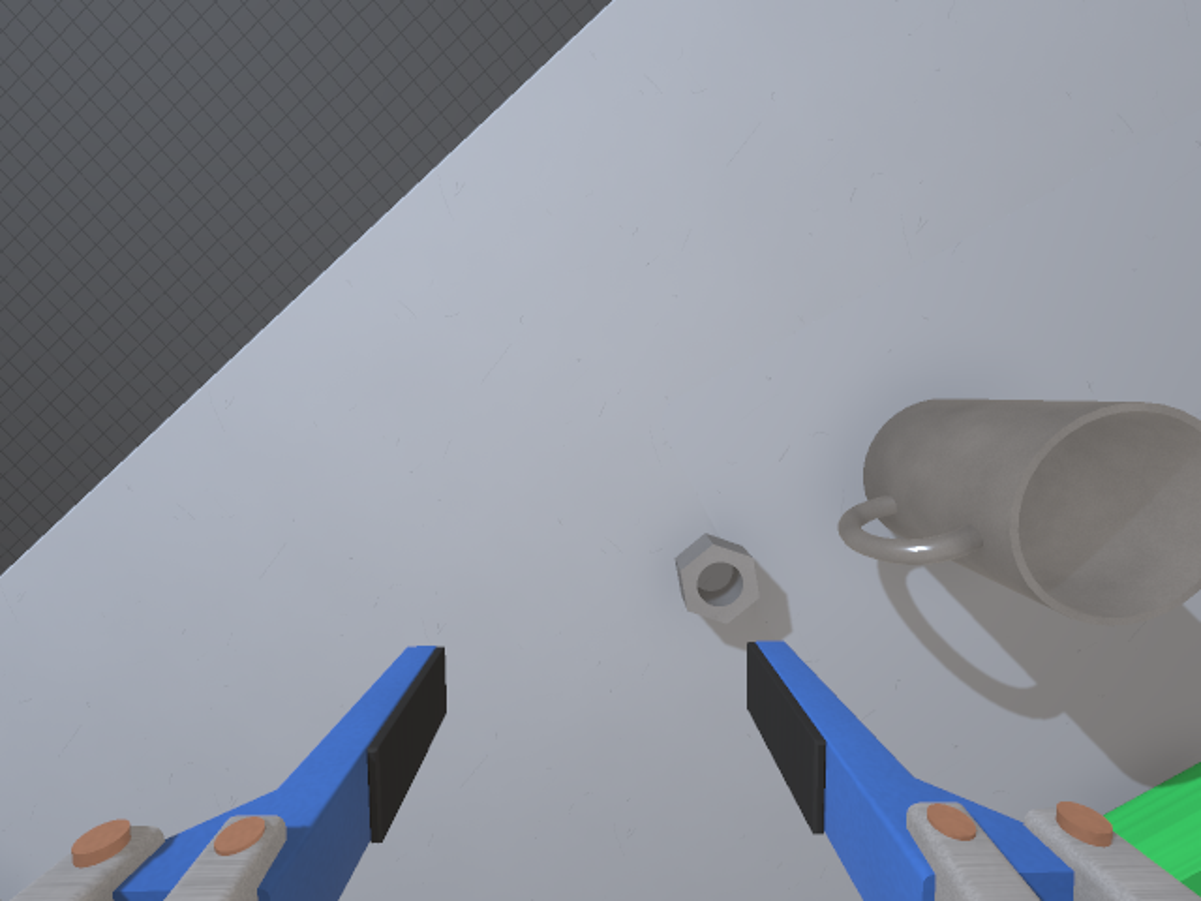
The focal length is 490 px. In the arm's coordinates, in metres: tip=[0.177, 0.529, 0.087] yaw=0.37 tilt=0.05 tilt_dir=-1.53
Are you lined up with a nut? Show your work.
Nut: pixel (725, 595)
Where the gripper would land: (600, 503)
Offset right in the picture ≈ 0.067 m
Offset up in the picture ≈ -0.051 m
Picture right, in the arm's axes = (cos(yaw), sin(yaw)) = (cos(0.37), sin(0.37)) = (0.932, 0.362)
Picture up, in the arm's axes = (-sin(yaw), cos(yaw)) = (-0.362, 0.932)
Move = offset right · picture right + offset up · picture up = 0.067 · (0.932, 0.362) + (-0.051) · (-0.362, 0.932) = (0.081, -0.023) m
Target = tip + move = (0.177, 0.529) + (0.081, -0.023) = (0.258, 0.506) m
Distance to move = √(0.081² + (-0.023)²) = 0.084 m
Lined up (within 0.02 m)? 0.084 ≥ 0.02, so no
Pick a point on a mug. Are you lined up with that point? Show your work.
Mug: pixel (1076, 507)
Where the gripper would land: (600, 503)
Offset right in the picture ≈ 0.221 m
Offset up in the picture ≈ 0.005 m
Picture right, in the arm's axes = (cos(yaw), sin(yaw)) = (cos(0.37), sin(0.37)) = (0.932, 0.362)
Picture up, in the arm's axes = (-sin(yaw), cos(yaw)) = (-0.362, 0.932)
Move = offset right · picture right + offset up · picture up = 0.221 · (0.932, 0.362) + 0.005 · (-0.362, 0.932) = (0.204, 0.085) m
Target = tip + move = (0.177, 0.529) + (0.204, 0.085) = (0.381, 0.614) m
Distance to move = √(0.204² + 0.085²) = 0.221 m
Lined up (within 0.02 m)? 0.221 ≥ 0.02, so no
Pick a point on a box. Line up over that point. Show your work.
Box: pixel (1166, 826)
Where the gripper would land: (600, 503)
Offset right in the picture ≈ 0.314 m
Offset up in the picture ≈ -0.184 m
Picture right, in the arm's axes = (cos(yaw), sin(yaw)) = (cos(0.37), sin(0.37)) = (0.932, 0.362)
Picture up, in the arm's axes = (-sin(yaw), cos(yaw)) = (-0.362, 0.932)
Move = offset right · picture right + offset up · picture up = 0.314 · (0.932, 0.362) + (-0.184) · (-0.362, 0.932) = (0.359, -0.058) m
Target = tip + move = (0.177, 0.529) + (0.359, -0.058) = (0.536, 0.471) m
Distance to move = √(0.359² + (-0.058)²) = 0.364 m
Lined up to begin with (within 0.02 m)? 0.364 ≥ 0.02, so no
